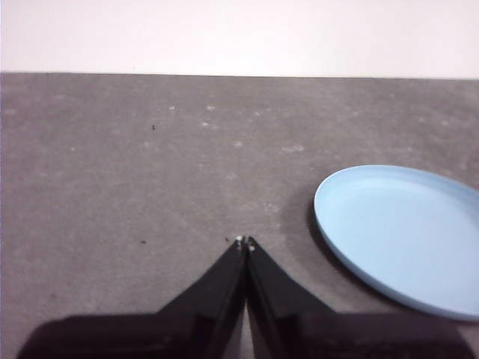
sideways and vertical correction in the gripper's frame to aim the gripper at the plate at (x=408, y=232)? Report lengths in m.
right: 0.160 m / down: 0.094 m
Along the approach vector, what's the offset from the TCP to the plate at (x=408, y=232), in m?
0.182 m
